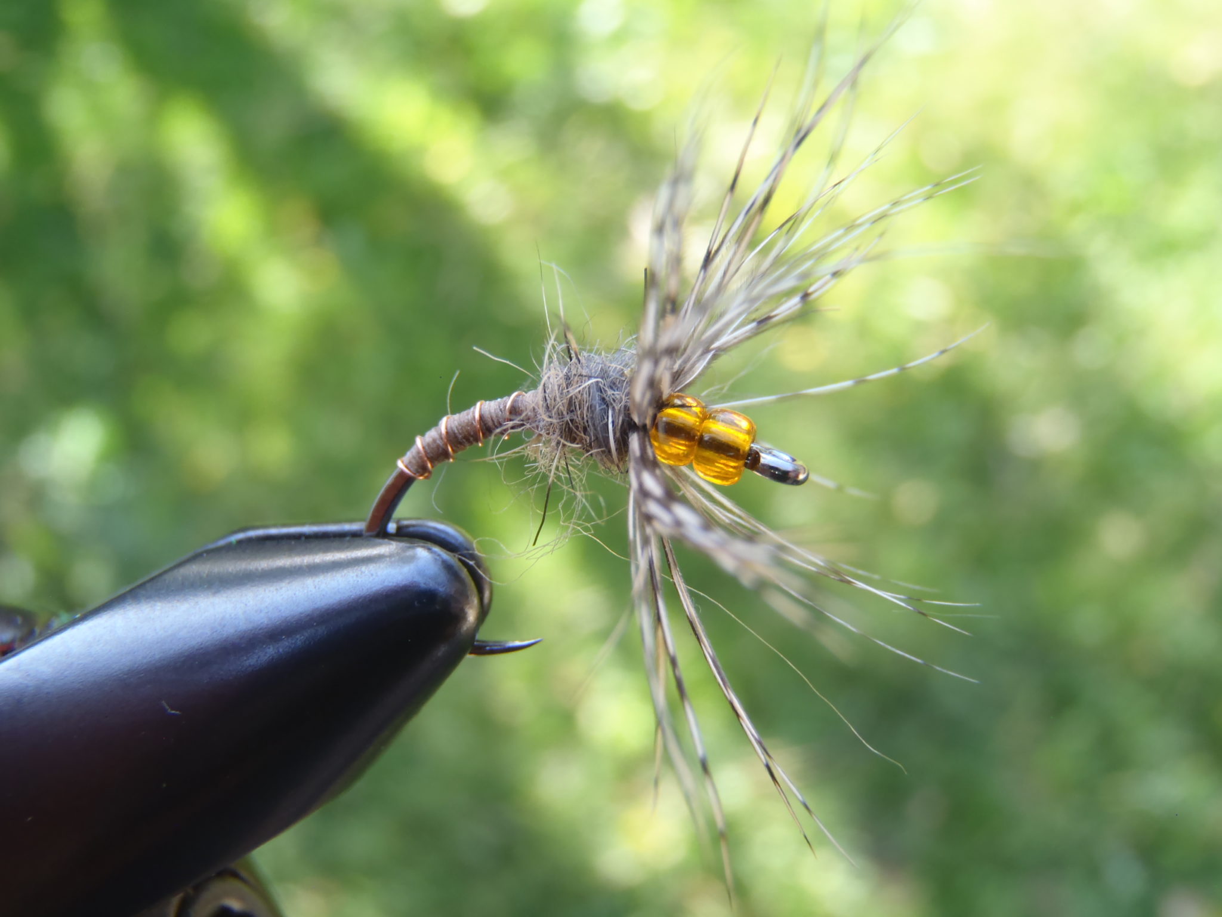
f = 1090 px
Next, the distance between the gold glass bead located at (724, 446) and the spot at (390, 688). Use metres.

0.011 m

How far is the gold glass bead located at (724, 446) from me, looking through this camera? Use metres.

0.029 m

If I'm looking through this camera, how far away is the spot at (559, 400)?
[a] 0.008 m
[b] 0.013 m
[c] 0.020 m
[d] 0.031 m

[d]

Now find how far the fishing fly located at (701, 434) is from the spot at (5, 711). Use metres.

0.018 m

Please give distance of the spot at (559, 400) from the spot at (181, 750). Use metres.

0.013 m

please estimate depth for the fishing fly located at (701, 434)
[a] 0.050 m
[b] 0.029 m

[b]

